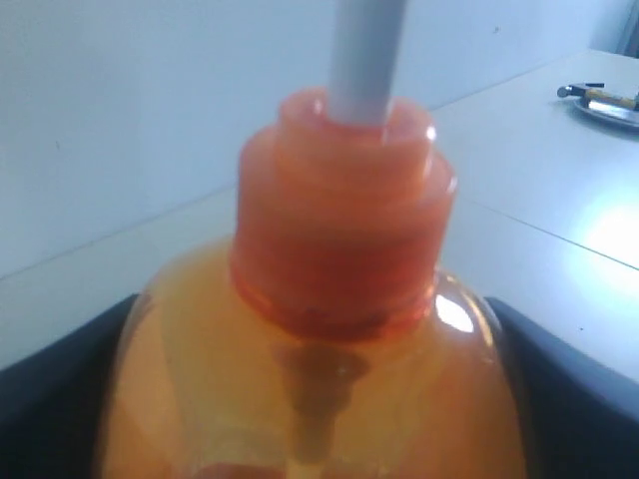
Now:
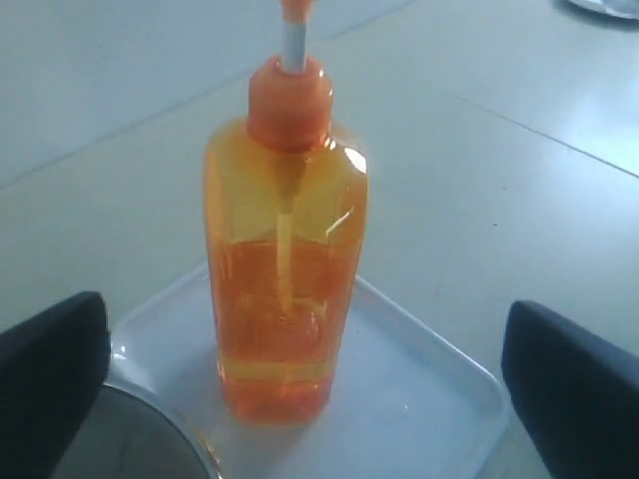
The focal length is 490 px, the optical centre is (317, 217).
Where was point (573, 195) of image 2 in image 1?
out of view
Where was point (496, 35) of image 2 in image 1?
[512, 142]
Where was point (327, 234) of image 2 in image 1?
out of view
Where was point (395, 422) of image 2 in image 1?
out of view
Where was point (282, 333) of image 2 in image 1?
out of view
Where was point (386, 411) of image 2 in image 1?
out of view
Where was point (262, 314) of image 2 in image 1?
out of view
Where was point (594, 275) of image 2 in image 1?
out of view
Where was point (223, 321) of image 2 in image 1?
out of view
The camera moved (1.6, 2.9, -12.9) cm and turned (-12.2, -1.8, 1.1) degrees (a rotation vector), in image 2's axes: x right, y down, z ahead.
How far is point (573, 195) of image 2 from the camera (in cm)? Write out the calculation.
Same point in image 1: out of view, so can't triangulate
Depth by eye ≈ 53.8 cm
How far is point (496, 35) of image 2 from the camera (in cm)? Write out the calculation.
Same point in image 1: (512, 142)
Lens distortion: small
With the camera's turn undone = (512, 142) rotated by (12.2, 1.8, -1.1) degrees = (540, 24)
Shift in x = 540 − 496 = 44 px
Pixels from centre = 540 − 317 = 223 px
Depth = (focal length × move right − pixels from centre × move ahead) / shift = (490 × 1.6 − 223 × (-12.9)) / 44 = (784 − (-2876.7)) / 44 = 3660.7 / 44 = 83.2 cm
